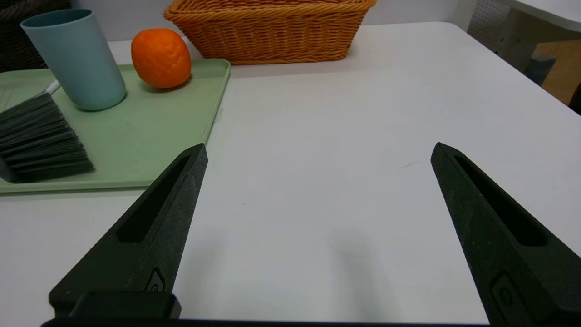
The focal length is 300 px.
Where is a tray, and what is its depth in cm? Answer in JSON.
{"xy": [150, 127], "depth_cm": 33.7}
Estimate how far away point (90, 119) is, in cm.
35.4
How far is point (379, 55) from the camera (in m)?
0.457
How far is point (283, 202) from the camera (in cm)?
24.6
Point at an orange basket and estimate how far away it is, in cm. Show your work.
Pixel: (270, 29)
Endpoints: (182, 32), (356, 32)
Apparent size = 356 − 182 = 174 px
Real size ≈ 24.5 cm
Depth = focal length × real size ÷ apparent size = 300 × 24.5 ÷ 174 = 42.2 cm
